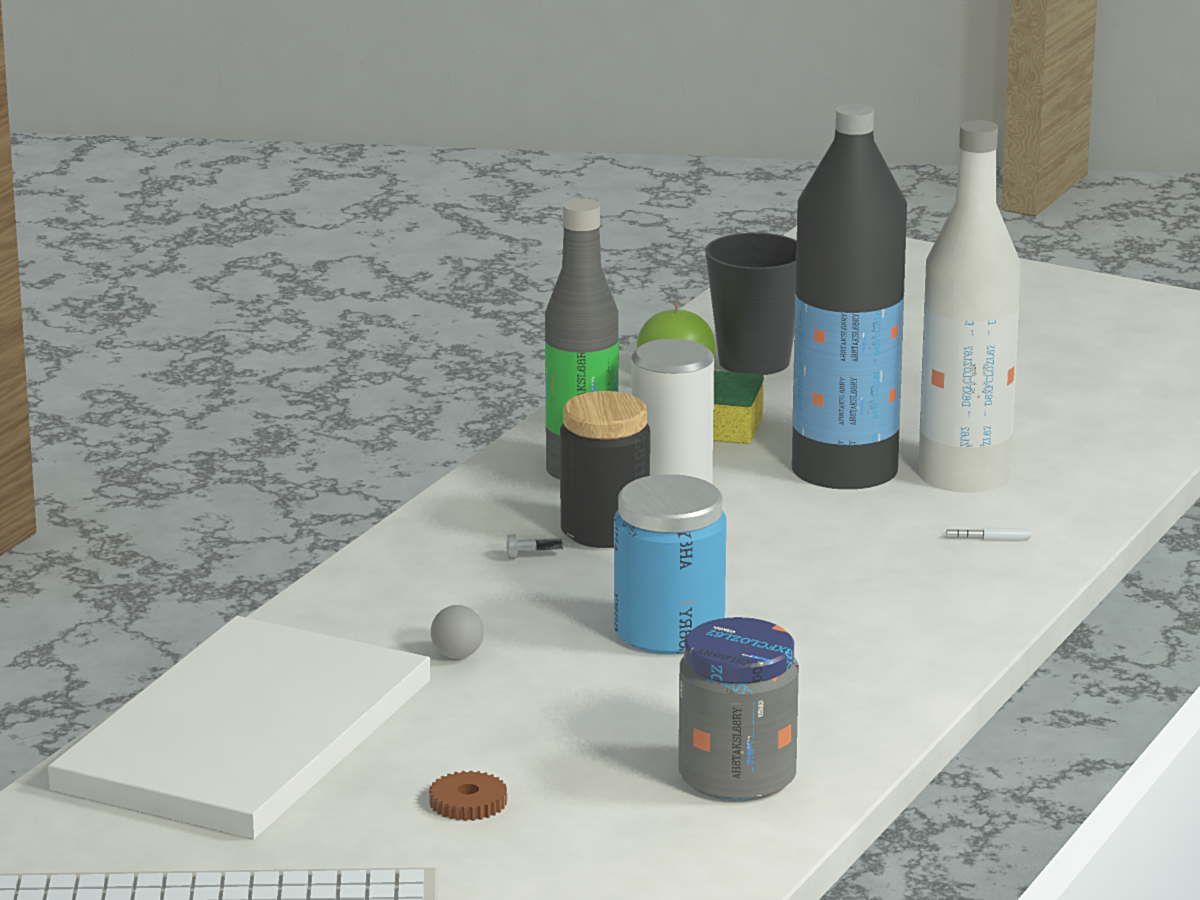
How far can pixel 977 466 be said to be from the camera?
305.0cm

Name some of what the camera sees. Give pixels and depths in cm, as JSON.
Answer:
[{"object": "cup", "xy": [753, 300], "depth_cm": 324.7}, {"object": "bolt", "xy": [531, 545], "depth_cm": 293.9}]

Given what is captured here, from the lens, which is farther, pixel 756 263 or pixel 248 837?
pixel 756 263

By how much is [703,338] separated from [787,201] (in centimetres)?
282.4

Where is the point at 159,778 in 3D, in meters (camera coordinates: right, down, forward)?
(-0.302, 0.225, 2.576)

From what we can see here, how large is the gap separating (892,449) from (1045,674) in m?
1.498

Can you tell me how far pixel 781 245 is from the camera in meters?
3.305

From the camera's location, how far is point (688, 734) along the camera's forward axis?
2581mm

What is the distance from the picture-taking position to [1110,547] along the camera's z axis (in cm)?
296.2

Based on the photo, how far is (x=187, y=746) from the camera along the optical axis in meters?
2.618

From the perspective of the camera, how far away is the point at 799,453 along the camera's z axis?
10.094ft

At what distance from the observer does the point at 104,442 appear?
5.154 meters

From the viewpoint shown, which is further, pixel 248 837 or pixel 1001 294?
pixel 1001 294

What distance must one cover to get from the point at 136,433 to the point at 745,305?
2080 millimetres

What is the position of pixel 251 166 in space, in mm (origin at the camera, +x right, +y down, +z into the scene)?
(-575, -468, 6195)

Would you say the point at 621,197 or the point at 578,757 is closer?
the point at 578,757

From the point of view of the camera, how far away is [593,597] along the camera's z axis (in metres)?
2.880

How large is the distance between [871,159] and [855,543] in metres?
0.305
